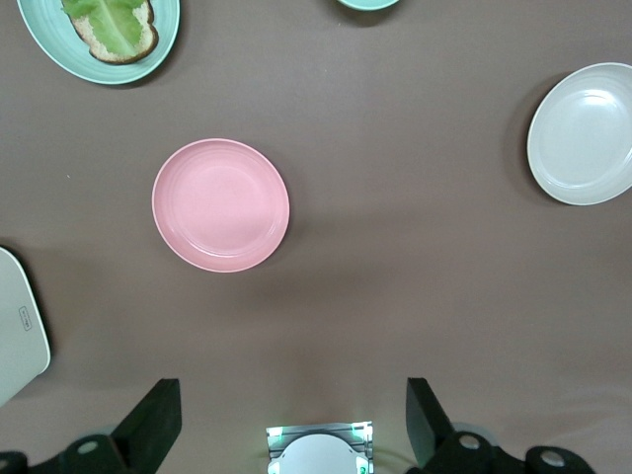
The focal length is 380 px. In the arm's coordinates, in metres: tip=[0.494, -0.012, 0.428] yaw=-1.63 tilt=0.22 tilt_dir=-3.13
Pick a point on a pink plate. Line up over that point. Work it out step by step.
Pink plate: at (220, 202)
Going straight down, the gripper lands at: (307, 194)
Offset right in the image ≈ -0.130 m
Offset up in the image ≈ -0.009 m
Image right, in the arm's axes = (cos(yaw), sin(yaw)) = (cos(-1.63), sin(-1.63)) = (-0.059, -0.998)
Image up, in the arm's axes = (-sin(yaw), cos(yaw)) = (0.998, -0.059)
Move = offset right * image right + offset up * image up = -0.130 * (-0.059, -0.998) + (-0.009) * (0.998, -0.059) = (-0.001, 0.130) m
Target = tip + move = (0.494, -0.012) + (-0.001, 0.130) = (0.493, 0.118) m
Length of the move = sqrt((-0.001)^2 + 0.130^2) = 0.130 m
Lined up before the move (within 0.02 m)? 0.130 >= 0.02, so no
